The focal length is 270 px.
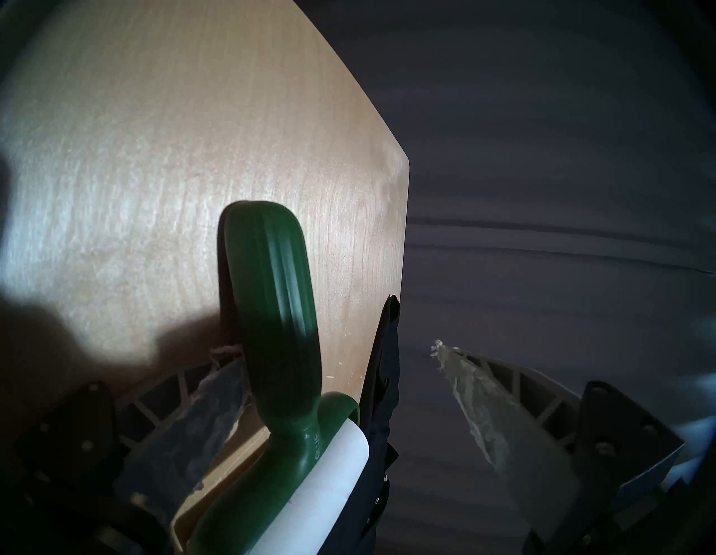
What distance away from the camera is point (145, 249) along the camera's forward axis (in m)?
0.07

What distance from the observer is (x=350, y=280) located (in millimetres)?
219

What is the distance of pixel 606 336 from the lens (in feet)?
2.56

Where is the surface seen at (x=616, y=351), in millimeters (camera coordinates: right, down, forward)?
(898, 257, 769)

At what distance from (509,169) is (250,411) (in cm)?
97.1

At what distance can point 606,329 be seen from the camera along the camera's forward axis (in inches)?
30.58

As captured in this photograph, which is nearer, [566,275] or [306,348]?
[306,348]

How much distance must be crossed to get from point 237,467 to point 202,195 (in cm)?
12.0

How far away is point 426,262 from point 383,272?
0.69 m

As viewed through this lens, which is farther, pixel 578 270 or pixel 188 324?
pixel 578 270

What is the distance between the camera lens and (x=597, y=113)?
67.7 centimetres

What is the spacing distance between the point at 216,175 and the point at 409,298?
3.160 feet

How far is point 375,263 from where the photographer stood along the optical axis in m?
0.28

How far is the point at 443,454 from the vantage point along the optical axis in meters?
1.04

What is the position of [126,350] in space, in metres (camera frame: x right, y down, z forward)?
(-0.065, 0.021, 0.068)

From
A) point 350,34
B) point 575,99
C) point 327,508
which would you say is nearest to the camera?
point 327,508

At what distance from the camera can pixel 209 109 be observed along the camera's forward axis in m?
0.09

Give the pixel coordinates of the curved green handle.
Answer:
(271,294)
